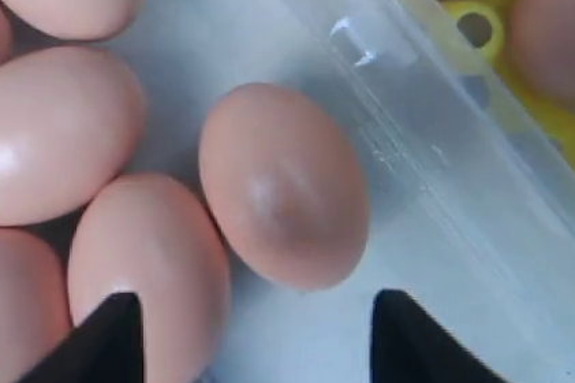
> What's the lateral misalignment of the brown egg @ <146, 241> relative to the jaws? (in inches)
left: 1 in
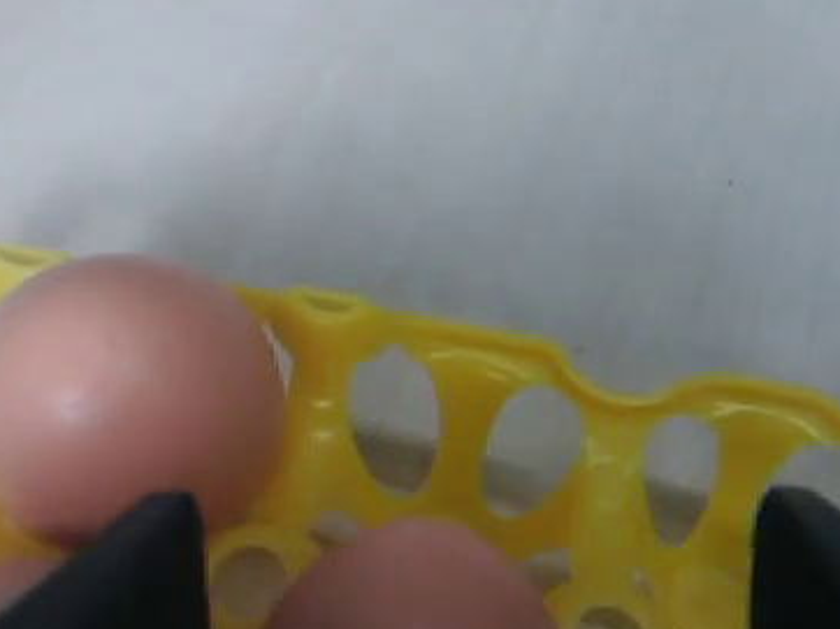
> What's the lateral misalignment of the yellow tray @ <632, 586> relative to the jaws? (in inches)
right: 1 in
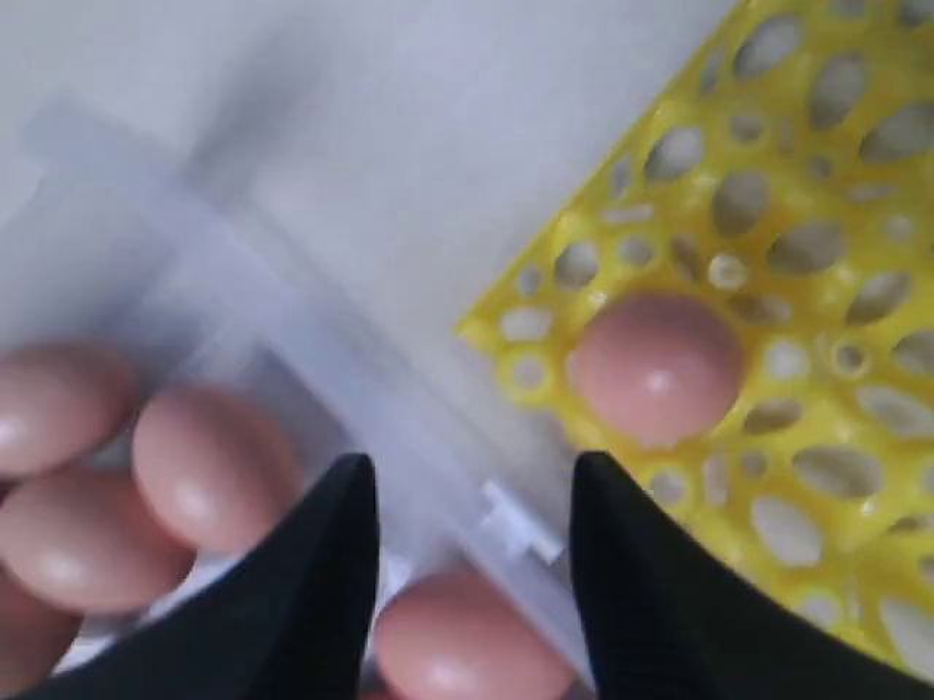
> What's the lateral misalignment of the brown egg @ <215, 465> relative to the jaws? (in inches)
left: 3 in
